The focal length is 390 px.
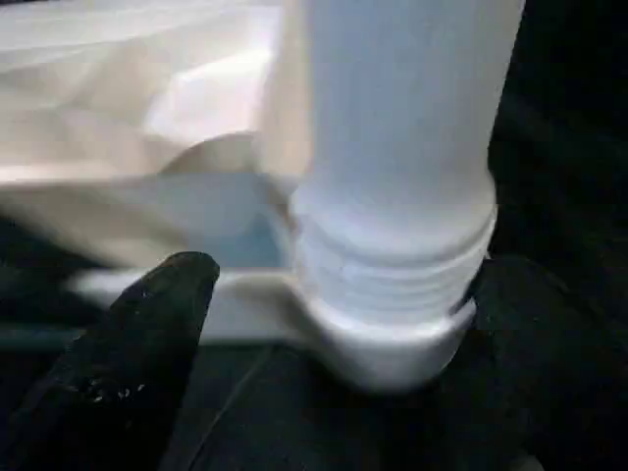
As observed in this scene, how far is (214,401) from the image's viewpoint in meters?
0.14

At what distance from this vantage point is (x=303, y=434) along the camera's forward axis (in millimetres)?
121

